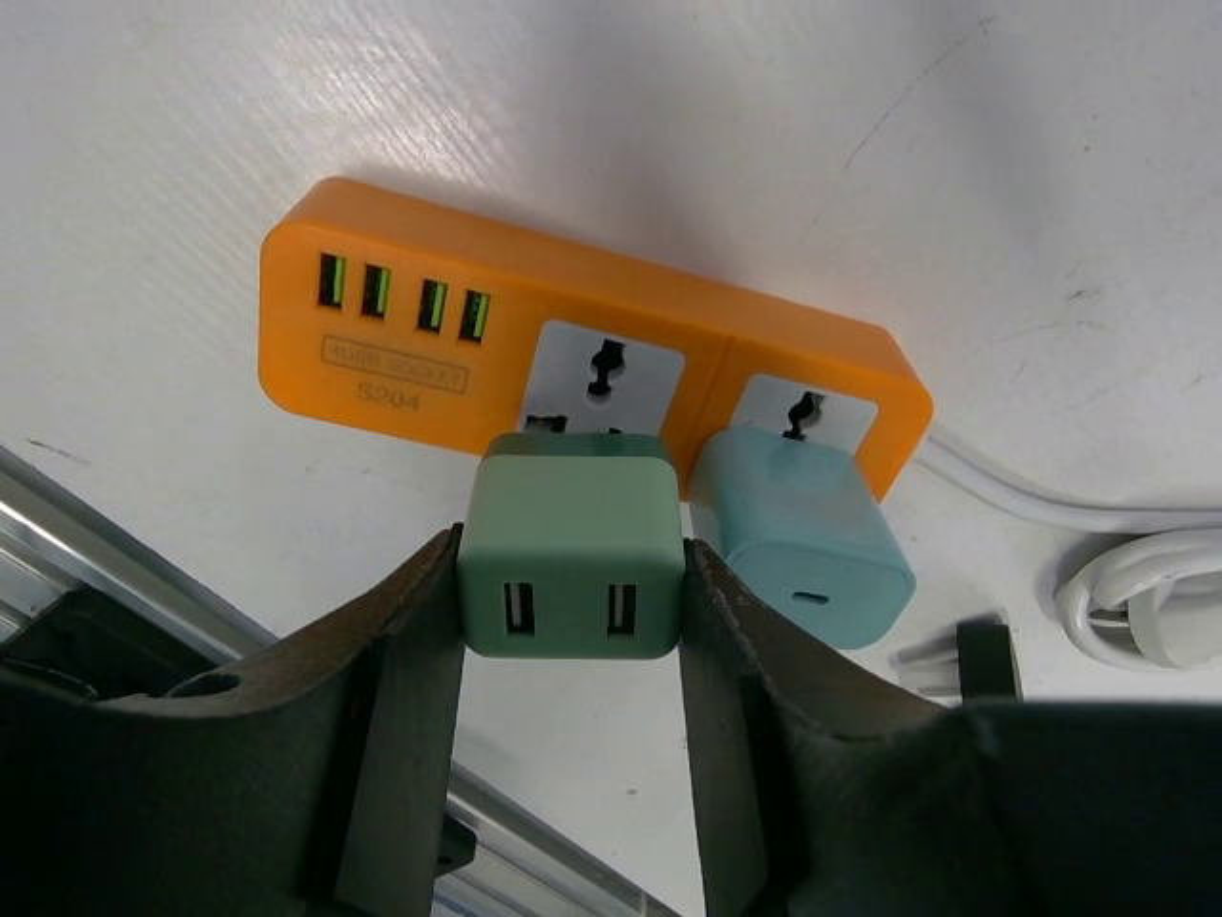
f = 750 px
The breadth of the green plug adapter is about 3.8cm.
Comparing the teal plug located at (787, 507) and the green plug adapter, the more distant object is the teal plug.
